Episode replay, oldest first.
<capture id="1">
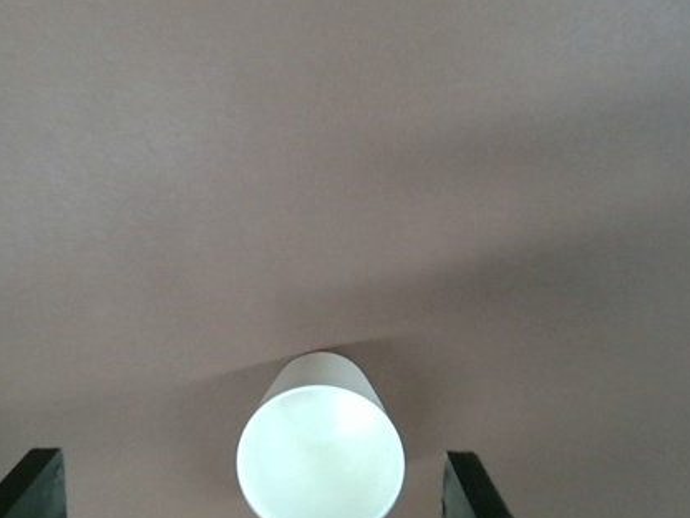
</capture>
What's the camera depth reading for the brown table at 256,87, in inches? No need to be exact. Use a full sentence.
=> Looking through the camera, the brown table at 256,87 is about 14 inches away.
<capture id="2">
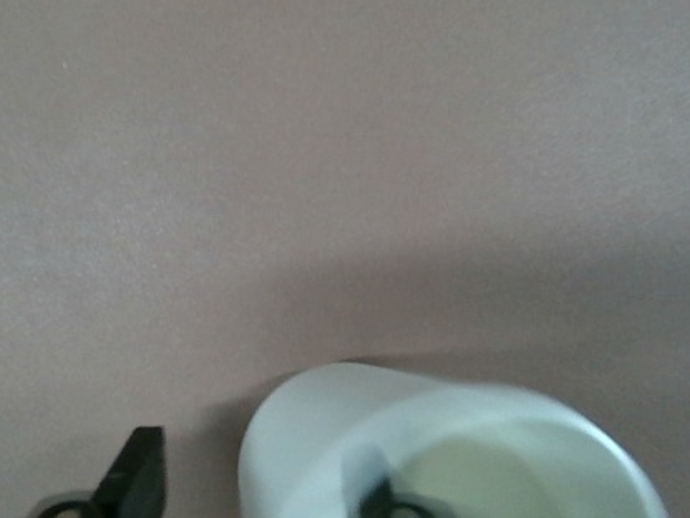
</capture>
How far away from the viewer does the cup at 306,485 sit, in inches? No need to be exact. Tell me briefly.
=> The depth at the cup at 306,485 is 5 inches.
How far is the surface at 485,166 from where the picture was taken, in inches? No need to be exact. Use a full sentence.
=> From the viewpoint of this photo, the surface at 485,166 is 8 inches away.
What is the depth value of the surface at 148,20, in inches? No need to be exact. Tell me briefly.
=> The surface at 148,20 is at a depth of 8 inches.
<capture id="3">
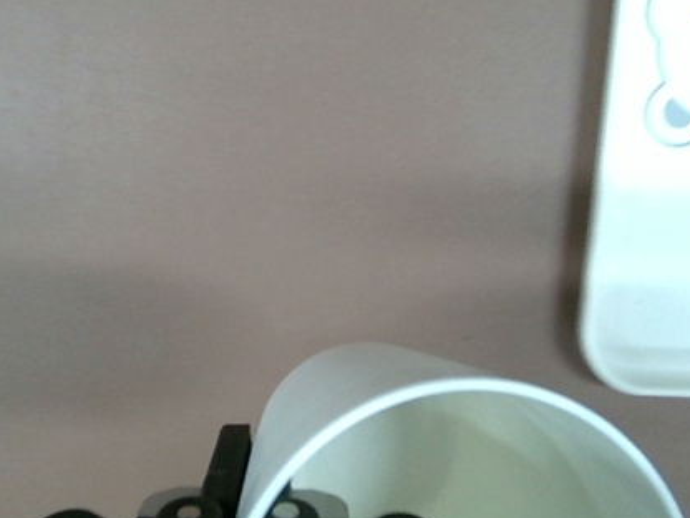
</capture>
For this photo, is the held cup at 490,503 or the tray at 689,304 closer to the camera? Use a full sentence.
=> Of the held cup at 490,503 and the tray at 689,304, nearest the camera position is the held cup.
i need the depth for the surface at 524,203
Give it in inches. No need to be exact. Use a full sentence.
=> The estimated depth of the surface at 524,203 from the camera is 12 inches.
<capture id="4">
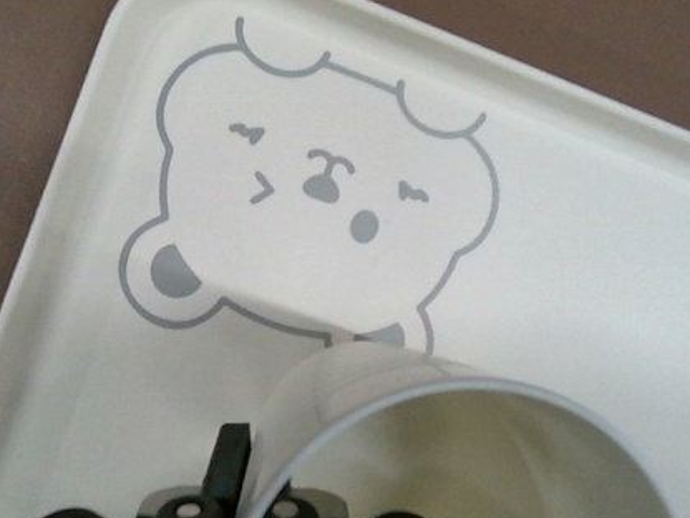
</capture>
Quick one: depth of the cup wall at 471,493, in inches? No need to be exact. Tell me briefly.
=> The cup wall at 471,493 sits 7 inches from the camera.
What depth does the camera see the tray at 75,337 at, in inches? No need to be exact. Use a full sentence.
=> Relative to the camera, the tray at 75,337 sits at a depth of 7 inches.
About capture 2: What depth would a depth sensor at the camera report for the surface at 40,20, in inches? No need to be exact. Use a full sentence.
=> The surface at 40,20 lies at roughly 8 inches from the camera.
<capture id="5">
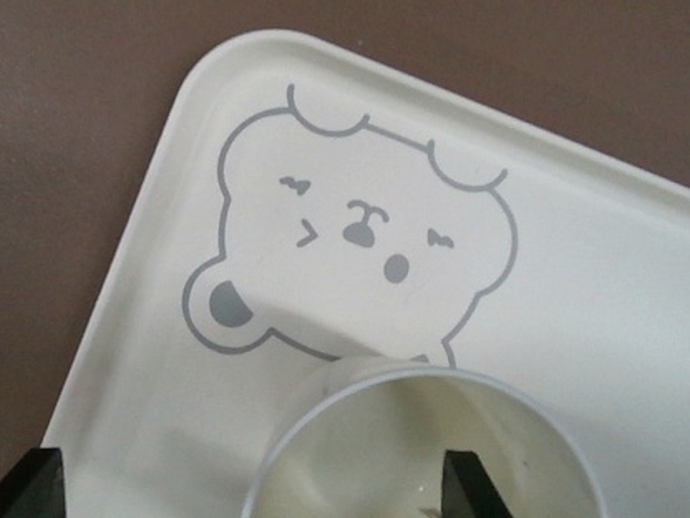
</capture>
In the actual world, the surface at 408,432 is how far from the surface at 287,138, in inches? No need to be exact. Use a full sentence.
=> Taking depth into account, the surface at 408,432 and the surface at 287,138 are 4 inches apart.
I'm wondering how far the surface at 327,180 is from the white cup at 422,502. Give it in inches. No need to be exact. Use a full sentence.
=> Measured point to point, the white cup at 422,502 and the surface at 327,180 are 4 inches apart.
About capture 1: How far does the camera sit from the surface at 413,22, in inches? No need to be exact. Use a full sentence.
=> The distance from the camera to the surface at 413,22 comes out to 14 inches.
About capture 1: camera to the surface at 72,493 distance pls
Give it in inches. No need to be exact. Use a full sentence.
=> The estimated depth of the surface at 72,493 from the camera is 15 inches.
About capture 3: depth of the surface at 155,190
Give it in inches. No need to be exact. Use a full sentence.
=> Measured from the camera, the surface at 155,190 is 12 inches away.
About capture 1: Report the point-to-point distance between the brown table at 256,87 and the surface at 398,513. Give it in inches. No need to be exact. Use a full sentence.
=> The real-world distance between the brown table at 256,87 and the surface at 398,513 is approximately 10 inches.
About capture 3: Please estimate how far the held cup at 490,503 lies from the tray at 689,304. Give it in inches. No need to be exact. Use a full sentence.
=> Between the held cup at 490,503 and the tray at 689,304, the distance is 8 inches.
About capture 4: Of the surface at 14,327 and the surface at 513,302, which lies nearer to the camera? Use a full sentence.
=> Of the surface at 14,327 and the surface at 513,302, the camera is closer to the surface at 14,327.
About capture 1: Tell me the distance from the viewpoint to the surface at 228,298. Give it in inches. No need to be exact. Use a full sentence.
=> Looking through the camera, the surface at 228,298 is about 14 inches away.
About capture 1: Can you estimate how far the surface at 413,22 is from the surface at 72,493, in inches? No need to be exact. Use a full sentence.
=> Taking depth into account, the surface at 72,493 and the surface at 413,22 are 13 inches apart.
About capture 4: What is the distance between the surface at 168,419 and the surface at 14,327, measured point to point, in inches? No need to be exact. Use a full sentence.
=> The distance from the surface at 168,419 to the surface at 14,327 is 2 inches.
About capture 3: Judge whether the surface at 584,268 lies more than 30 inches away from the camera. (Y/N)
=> N
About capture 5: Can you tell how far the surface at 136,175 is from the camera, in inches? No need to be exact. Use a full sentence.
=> The distance between the lens and the surface at 136,175 is 8 inches.
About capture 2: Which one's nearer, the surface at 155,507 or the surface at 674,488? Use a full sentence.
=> The nearer to the camera, of the surface at 155,507 and the surface at 674,488, is the surface at 155,507.
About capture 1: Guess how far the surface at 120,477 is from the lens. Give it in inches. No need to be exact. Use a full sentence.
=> The distance from the camera to the surface at 120,477 comes out to 15 inches.
